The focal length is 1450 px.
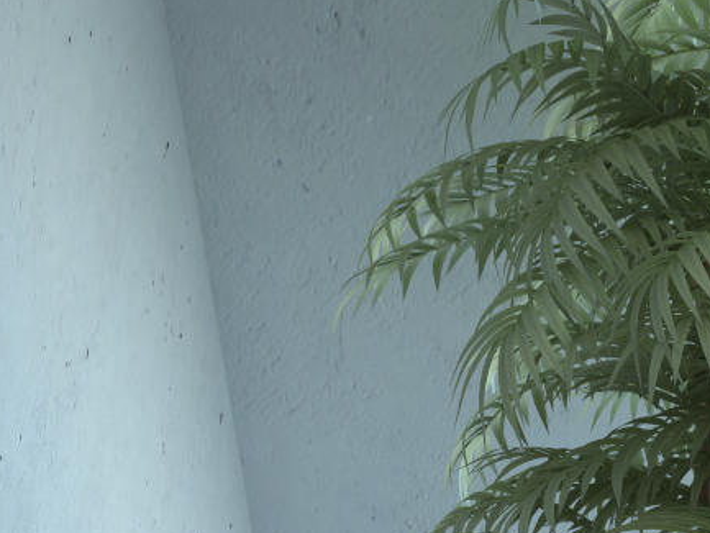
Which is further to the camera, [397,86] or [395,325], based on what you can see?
[395,325]

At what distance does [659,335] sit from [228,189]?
1479 millimetres

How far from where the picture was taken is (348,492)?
3.00 metres

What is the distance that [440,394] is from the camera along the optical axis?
281 centimetres

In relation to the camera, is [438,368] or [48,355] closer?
[48,355]

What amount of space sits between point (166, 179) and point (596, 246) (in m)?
1.28

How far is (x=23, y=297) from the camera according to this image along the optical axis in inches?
82.0

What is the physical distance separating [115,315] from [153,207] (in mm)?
229

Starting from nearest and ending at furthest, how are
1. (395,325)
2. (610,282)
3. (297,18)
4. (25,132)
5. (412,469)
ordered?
(610,282)
(25,132)
(297,18)
(395,325)
(412,469)

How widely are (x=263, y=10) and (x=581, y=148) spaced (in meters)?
0.93

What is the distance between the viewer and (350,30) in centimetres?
246

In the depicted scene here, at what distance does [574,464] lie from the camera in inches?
62.5

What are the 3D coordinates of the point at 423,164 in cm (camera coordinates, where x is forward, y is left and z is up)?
(256, -11, 17)

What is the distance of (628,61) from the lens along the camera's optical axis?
1708 mm

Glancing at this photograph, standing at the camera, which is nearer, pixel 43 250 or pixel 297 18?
pixel 43 250

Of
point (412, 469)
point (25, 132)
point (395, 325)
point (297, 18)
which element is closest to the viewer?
point (25, 132)

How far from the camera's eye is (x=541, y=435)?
2.80 meters

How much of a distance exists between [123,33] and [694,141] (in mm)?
1087

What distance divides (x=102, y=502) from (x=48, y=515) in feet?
0.65

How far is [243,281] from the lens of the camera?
9.14 ft

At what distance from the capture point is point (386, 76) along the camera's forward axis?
97.9 inches

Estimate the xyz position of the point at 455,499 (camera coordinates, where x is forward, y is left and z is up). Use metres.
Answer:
(2.94, -0.20, -0.47)

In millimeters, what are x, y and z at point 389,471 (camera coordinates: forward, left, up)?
(2943, -70, -413)
